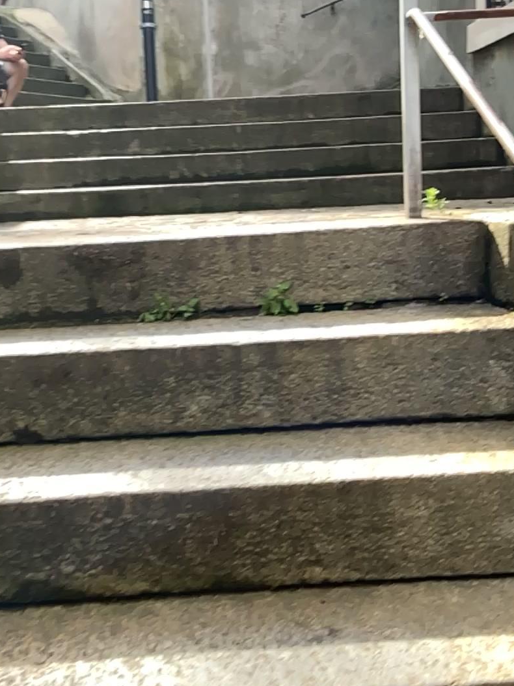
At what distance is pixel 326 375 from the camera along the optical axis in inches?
75.1

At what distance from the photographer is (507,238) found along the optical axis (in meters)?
2.20

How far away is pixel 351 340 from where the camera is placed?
1.91m

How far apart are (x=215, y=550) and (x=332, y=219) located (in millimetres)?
915

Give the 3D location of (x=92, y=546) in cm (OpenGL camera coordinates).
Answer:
(-25, -31, -158)

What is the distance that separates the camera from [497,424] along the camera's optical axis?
6.18 feet

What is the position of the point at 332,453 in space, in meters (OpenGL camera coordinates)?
(0.12, -0.18, -1.74)

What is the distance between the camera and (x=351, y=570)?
1625 millimetres

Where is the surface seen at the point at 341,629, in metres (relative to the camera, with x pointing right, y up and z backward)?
(0.12, -0.39, -1.48)

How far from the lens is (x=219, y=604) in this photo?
156 centimetres

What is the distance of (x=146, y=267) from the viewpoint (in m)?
2.16

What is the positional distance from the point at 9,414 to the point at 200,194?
303cm

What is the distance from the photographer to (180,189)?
15.8 ft

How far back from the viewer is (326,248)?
86.4 inches
